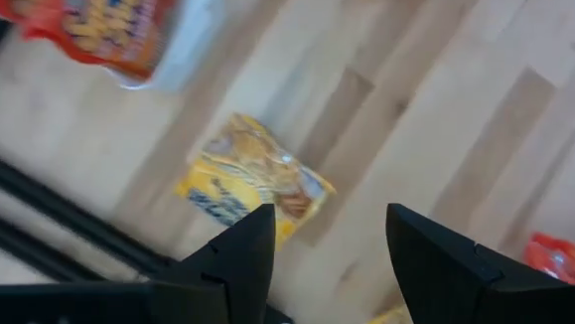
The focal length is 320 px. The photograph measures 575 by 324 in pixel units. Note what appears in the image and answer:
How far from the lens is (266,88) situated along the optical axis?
0.354 metres

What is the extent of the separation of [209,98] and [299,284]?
0.755 ft

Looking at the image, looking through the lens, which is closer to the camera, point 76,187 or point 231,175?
point 231,175

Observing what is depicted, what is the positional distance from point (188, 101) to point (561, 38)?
425 mm

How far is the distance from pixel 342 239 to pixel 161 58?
0.276 m

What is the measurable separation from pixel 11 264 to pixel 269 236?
40.2cm

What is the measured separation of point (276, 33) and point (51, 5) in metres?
0.197

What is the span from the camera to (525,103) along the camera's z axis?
0.351 m

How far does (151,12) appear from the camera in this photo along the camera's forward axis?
0.306 m

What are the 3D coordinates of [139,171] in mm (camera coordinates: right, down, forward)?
(-162, 10, 359)

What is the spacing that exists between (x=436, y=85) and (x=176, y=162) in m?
0.301

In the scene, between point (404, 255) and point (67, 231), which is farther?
point (67, 231)

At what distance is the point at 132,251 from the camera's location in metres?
0.346

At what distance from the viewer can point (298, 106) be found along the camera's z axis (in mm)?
355

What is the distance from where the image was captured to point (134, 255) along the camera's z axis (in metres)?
0.345

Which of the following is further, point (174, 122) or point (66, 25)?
point (174, 122)

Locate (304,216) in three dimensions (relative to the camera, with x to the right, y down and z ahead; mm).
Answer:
(17, 54, 323)

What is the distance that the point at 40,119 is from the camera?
14.03 inches

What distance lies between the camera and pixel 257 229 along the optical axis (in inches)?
3.35

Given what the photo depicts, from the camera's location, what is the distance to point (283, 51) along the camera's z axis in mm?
353

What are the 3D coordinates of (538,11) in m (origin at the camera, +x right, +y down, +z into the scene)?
(0.283, -0.169, 0.348)

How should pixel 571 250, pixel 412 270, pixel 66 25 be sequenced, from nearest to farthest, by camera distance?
pixel 412 270 → pixel 66 25 → pixel 571 250

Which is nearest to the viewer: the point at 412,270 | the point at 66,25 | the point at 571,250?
the point at 412,270
